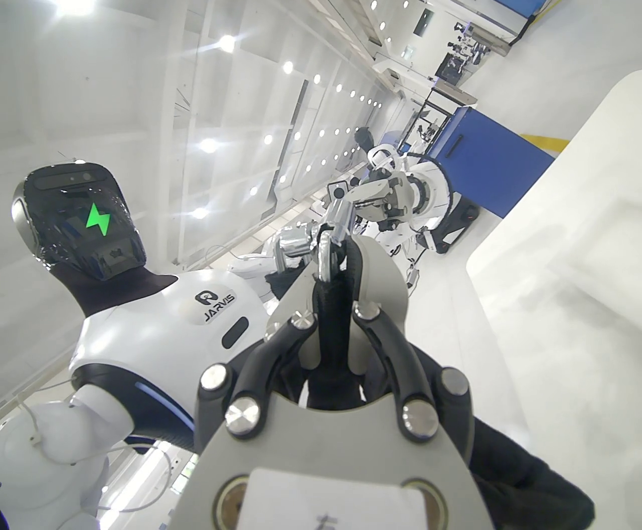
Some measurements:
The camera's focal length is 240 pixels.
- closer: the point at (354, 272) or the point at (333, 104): The point at (354, 272).
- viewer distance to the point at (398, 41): 6.0 meters.
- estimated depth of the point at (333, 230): 0.1 meters.
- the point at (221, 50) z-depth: 3.4 meters.
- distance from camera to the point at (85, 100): 2.4 meters.
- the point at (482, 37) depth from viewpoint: 4.6 meters.
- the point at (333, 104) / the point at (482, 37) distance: 3.5 meters.
